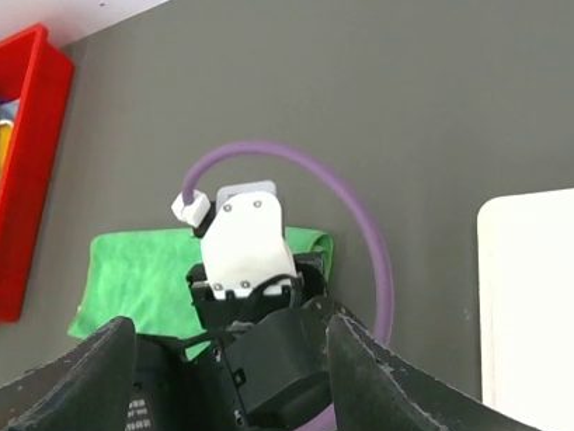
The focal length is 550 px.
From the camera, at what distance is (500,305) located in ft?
1.298

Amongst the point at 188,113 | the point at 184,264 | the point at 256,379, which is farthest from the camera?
the point at 188,113

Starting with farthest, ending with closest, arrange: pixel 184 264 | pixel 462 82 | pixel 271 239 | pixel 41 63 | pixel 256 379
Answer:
pixel 41 63 > pixel 184 264 > pixel 462 82 > pixel 271 239 > pixel 256 379

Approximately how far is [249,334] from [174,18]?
597mm

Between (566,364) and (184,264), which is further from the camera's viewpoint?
(184,264)

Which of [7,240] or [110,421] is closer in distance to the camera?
[110,421]

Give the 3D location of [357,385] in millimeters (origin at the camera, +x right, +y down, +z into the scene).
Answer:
(14, 35, 112)

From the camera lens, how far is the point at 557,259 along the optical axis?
39.1cm

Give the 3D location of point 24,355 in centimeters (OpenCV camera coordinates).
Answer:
(-33.0, 17.6, 65.6)

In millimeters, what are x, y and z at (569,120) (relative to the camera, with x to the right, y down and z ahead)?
(221, -74, 453)

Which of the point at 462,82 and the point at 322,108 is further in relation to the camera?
the point at 322,108

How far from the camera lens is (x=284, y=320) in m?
0.261

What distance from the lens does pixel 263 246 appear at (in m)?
0.348

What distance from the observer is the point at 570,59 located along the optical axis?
0.471 m

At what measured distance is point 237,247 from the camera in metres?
0.349

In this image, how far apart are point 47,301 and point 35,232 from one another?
0.109m

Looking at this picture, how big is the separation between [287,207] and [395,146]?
11.7 centimetres

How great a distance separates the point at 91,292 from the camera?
2.032ft

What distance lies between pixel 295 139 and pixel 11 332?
17.56 inches

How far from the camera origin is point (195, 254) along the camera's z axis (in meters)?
0.566

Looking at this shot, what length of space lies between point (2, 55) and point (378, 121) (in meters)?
0.614

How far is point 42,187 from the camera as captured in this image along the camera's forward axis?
0.744 metres

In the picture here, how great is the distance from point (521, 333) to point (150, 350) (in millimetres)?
259
